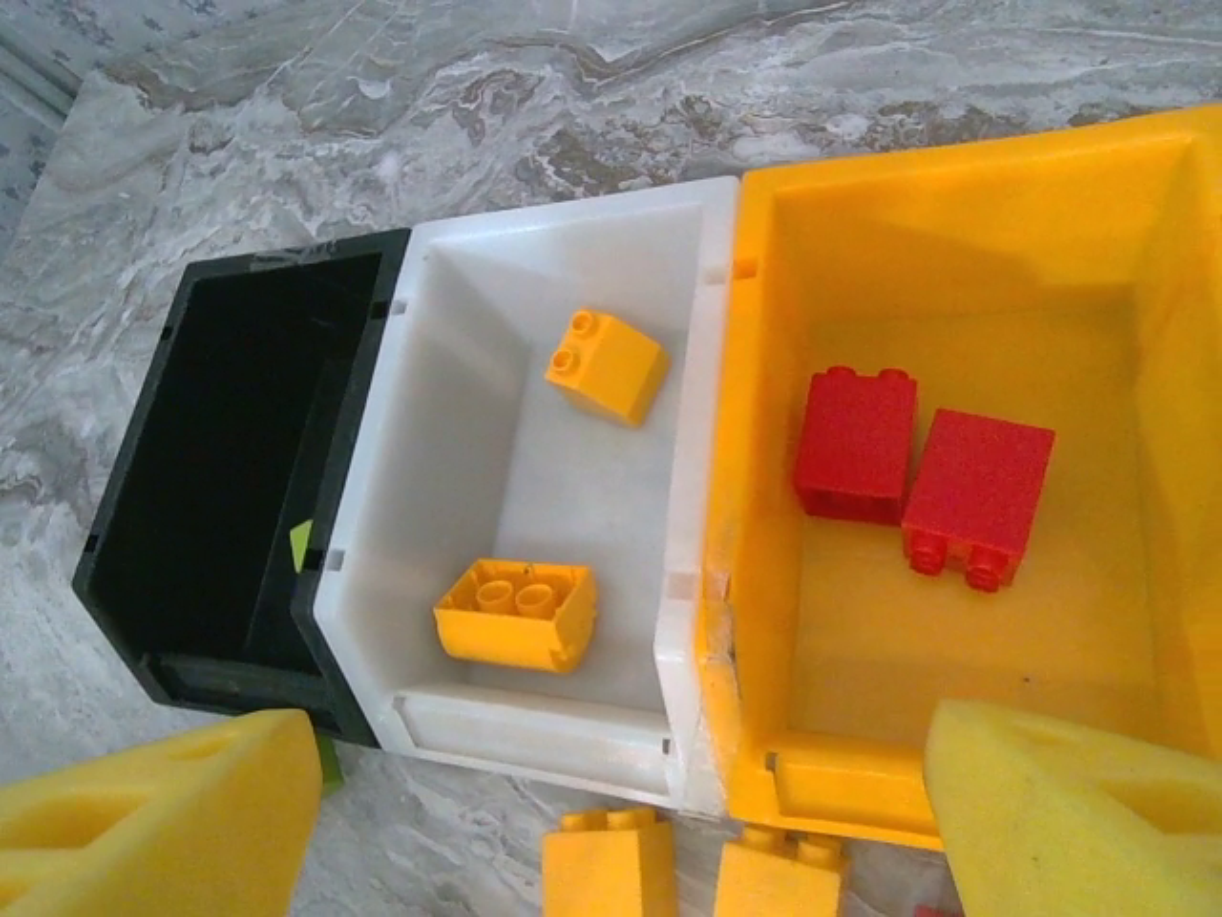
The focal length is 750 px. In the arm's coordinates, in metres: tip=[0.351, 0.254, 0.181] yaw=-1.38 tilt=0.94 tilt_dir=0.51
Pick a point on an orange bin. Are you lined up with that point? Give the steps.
Orange bin: pixel (1070, 325)
Where the gripper would land, going straight down: (803, 766)
Error right in the image: about 0.095 m
Error up in the image: about 0.130 m
Image right, in the arm's axes = (cos(yaw), sin(yaw)) = (cos(-1.38), sin(-1.38)) = (0.190, -0.982)
Image up, in the arm's axes = (-sin(yaw), cos(yaw)) = (0.982, 0.190)
Move = error right * image right + error up * image up = 0.095 * (0.190, -0.982) + 0.130 * (0.982, 0.190) = (0.146, -0.069) m
New position = tip + move = (0.351, 0.254) + (0.146, -0.069) = (0.497, 0.185) m
Distance to move = sqrt(0.146^2 + (-0.069)^2) = 0.161 m
Lined up (within 0.02 m)? 0.161 >= 0.02, so no
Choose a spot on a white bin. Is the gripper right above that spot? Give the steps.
White bin: pixel (501, 449)
Where the gripper would land, going straight down: (803, 766)
Error right in the image: about -0.113 m
Error up in the image: about 0.125 m
Image right, in the arm's axes = (cos(yaw), sin(yaw)) = (cos(-1.38), sin(-1.38)) = (0.190, -0.982)
Image up, in the arm's axes = (-sin(yaw), cos(yaw)) = (0.982, 0.190)
Move = error right * image right + error up * image up = -0.113 * (0.190, -0.982) + 0.125 * (0.982, 0.190) = (0.101, 0.135) m
New position = tip + move = (0.351, 0.254) + (0.101, 0.135) = (0.452, 0.389) m
Distance to move = sqrt(0.101^2 + 0.135^2) = 0.169 m
Lined up (within 0.02 m)? 0.169 >= 0.02, so no
